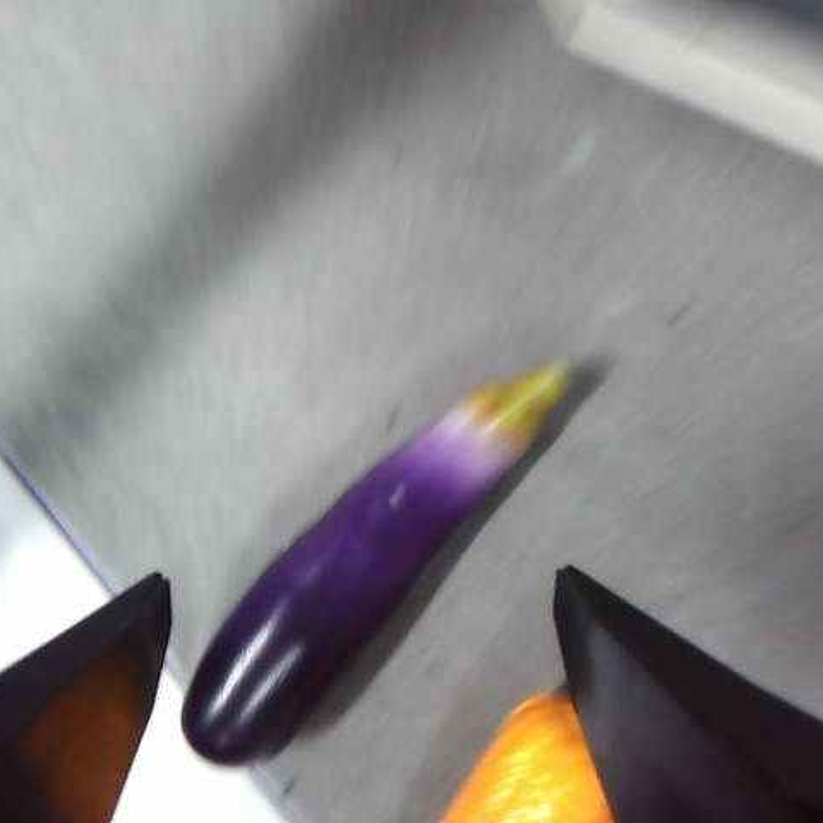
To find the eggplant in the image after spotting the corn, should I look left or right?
Left.
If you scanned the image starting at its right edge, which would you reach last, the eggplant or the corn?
The eggplant.
